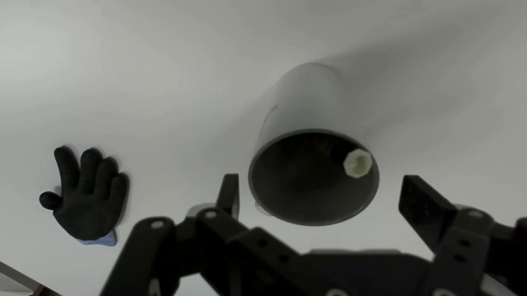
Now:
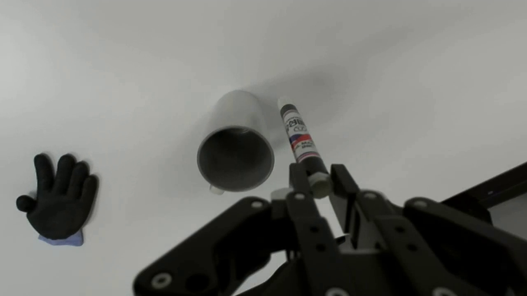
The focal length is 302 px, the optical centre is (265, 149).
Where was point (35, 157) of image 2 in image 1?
[55, 150]
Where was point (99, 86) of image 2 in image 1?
[122, 64]
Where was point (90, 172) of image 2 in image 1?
[119, 171]
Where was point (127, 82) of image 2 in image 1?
[157, 59]
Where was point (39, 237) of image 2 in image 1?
[70, 236]
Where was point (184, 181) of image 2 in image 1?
hidden
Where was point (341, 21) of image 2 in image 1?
out of view
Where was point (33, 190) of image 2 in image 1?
[59, 185]
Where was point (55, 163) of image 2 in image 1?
[78, 157]
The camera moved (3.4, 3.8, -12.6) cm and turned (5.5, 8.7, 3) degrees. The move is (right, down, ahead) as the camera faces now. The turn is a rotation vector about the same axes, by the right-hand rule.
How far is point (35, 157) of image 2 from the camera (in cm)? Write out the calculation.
Match in image 1: (55, 150)
Lens distortion: small
Corrected for the turn = (55, 150) rotated by (-5.5, -8.7, -3) degrees = (-22, 195)
Parallax in x = -22 − 35 = -57 px
Pixels from centre = -22 − 265 = -287 px
Depth = (focal length × move right − pixels from centre × move ahead) ÷ parallax = (302 × 3.4 − (-287) × (-12.6)) ÷ (-57) = (1026.8 − 3616.2) ÷ (-57) = -2589.4 ÷ (-57) = 45.4 cm
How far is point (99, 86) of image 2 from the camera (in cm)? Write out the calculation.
Match in image 1: (122, 64)
Lens distortion: small
Corrected for the turn = (122, 64) rotated by (-5.5, -8.7, -3) degrees = (61, 98)
Parallax in x = 61 − 99 = -38 px
Pixels from centre = 61 − 265 = -204 px
Depth = (focal length × move right − pixels from centre × move ahead) ÷ parallax = (302 × 3.4 − (-204) × (-12.6)) ÷ (-38) = (1026.8 − 2570.4) ÷ (-38) = -1543.6 ÷ (-38) = 40.6 cm
